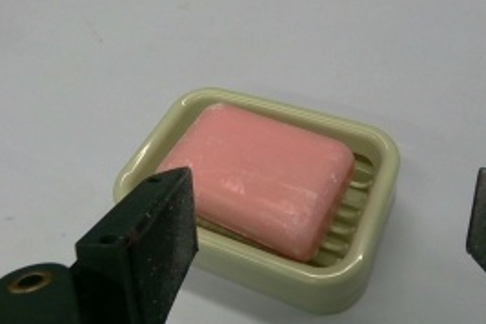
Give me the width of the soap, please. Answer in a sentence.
The estimated width of the soap is 5.3 cm.

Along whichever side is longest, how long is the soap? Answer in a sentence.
The longest measurement of the soap is around 7.5 cm.

